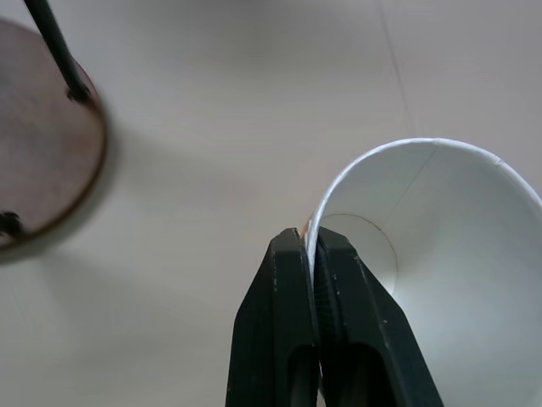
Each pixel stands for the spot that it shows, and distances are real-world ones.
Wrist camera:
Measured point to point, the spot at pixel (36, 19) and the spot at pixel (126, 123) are seven centimetres apart.
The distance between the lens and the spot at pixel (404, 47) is twenty-six centimetres.
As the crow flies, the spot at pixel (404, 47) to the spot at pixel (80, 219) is twenty-five centimetres.
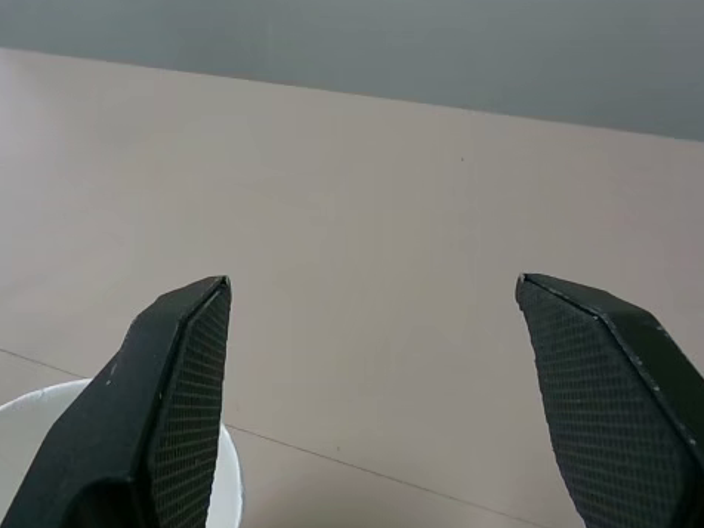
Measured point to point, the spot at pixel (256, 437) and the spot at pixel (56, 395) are ten centimetres apart.
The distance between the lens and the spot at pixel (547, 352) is ten centimetres.
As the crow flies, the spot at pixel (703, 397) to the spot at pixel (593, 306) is two centimetres.
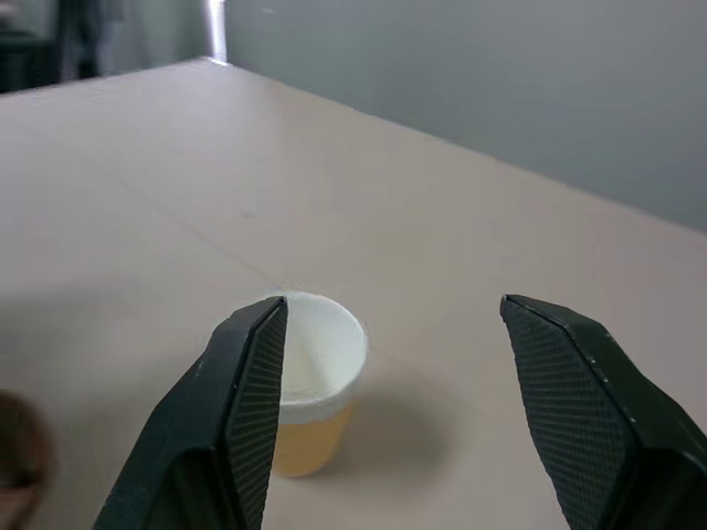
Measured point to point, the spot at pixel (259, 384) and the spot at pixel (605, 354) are six centimetres apart.
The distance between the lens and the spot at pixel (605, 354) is seven centimetres.
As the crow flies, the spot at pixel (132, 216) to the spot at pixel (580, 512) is forty-six centimetres.
